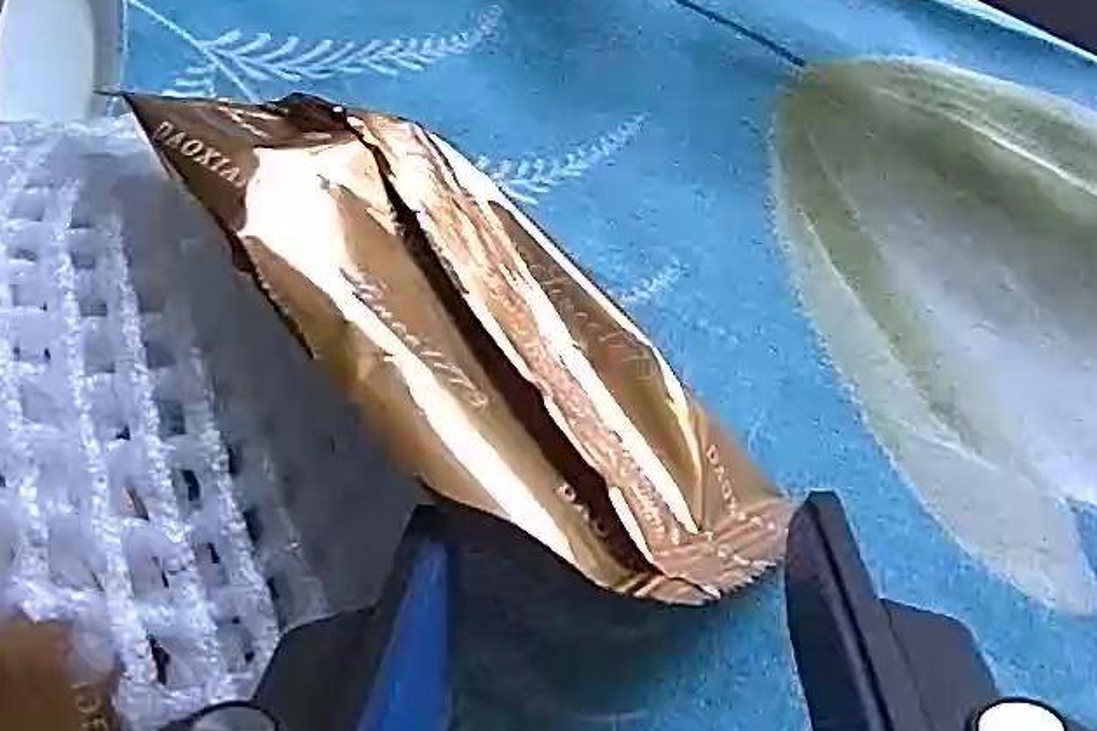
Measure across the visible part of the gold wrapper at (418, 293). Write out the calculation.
Physical span ~ 9.9 cm
Endpoints: (228, 103), (720, 595)
Apparent span = sqrt((720 - 228)**2 + (595 - 103)**2) = 696 px
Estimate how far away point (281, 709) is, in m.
0.081
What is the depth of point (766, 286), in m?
0.208
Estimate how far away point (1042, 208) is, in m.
0.222
